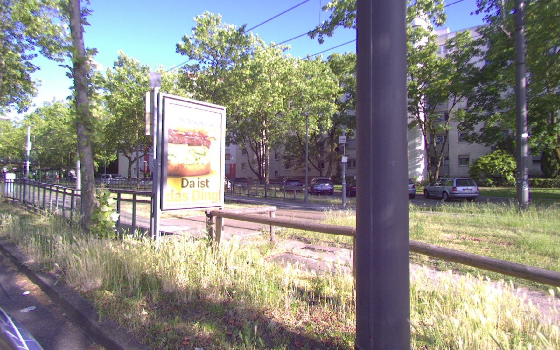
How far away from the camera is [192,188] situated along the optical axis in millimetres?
5682

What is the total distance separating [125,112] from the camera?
32294mm

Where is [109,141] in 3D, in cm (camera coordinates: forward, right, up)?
(4481, -2472, 471)

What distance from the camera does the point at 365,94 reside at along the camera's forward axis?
2.05 m

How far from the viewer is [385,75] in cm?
197

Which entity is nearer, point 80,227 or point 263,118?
point 80,227

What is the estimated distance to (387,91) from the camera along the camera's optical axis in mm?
1942

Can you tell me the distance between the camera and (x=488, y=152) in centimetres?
3746

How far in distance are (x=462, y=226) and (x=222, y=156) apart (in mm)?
6925

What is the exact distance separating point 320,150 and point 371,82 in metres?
44.4

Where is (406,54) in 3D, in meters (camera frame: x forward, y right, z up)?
(1.96, 0.77, 0.71)

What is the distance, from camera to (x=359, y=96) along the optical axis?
2.10 m

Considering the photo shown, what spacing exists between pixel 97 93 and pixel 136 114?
27.6m

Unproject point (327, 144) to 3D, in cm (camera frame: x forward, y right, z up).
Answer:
(4279, 635, 397)

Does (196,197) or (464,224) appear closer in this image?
(196,197)

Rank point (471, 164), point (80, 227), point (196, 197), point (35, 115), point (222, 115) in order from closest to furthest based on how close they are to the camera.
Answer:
point (196, 197), point (222, 115), point (80, 227), point (471, 164), point (35, 115)

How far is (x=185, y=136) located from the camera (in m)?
5.55

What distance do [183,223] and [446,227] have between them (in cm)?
742

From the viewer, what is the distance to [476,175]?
3441cm

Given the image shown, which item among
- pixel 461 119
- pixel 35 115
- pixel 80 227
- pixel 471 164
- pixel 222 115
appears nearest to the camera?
pixel 222 115

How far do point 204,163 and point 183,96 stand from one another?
4.01 feet

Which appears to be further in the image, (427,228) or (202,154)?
(427,228)

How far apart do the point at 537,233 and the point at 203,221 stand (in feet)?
27.0
